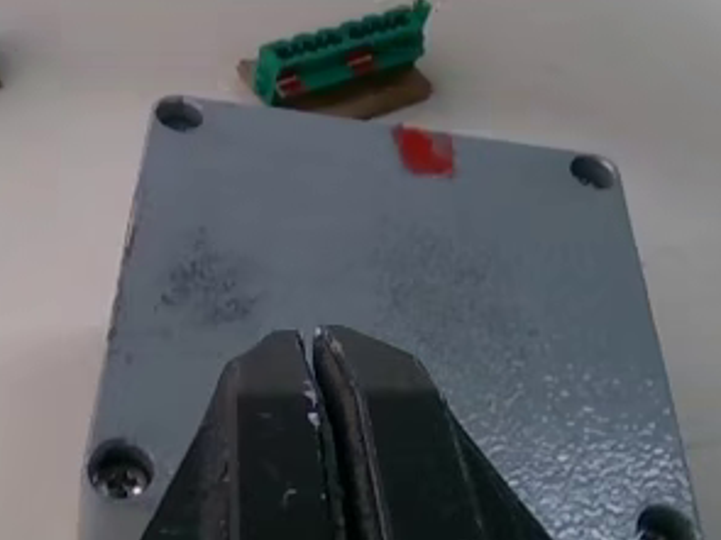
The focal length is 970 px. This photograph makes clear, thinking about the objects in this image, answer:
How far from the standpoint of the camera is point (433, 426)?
0.073 metres

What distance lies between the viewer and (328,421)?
0.251 feet

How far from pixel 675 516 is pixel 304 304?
5.2cm

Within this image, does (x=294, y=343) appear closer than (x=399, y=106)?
Yes

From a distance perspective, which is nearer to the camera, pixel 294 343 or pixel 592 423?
pixel 294 343

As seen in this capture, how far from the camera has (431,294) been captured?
0.134 m

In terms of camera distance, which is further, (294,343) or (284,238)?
(284,238)

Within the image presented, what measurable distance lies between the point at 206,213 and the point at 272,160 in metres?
0.015

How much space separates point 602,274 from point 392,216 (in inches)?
1.23

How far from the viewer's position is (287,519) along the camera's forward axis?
64 mm

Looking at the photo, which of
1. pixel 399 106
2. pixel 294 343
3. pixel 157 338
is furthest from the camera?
pixel 399 106

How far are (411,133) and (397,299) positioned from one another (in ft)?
0.107

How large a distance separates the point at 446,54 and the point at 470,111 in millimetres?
20

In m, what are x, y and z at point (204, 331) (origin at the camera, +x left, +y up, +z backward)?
(0.020, -0.008, -0.122)

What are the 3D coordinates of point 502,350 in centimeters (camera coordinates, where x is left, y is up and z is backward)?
(-1.8, -1.1, -13.2)

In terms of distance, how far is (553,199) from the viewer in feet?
0.497

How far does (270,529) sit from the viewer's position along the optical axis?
0.207 ft

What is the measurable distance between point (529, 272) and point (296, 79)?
0.095 meters

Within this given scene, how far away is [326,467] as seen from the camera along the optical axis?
0.069 m

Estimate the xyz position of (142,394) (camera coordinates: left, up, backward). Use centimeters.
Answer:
(2.6, -1.5, -11.4)

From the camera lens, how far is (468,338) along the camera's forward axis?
0.132 meters

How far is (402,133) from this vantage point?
0.500ft

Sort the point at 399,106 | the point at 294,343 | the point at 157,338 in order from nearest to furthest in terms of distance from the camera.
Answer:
the point at 294,343 < the point at 157,338 < the point at 399,106
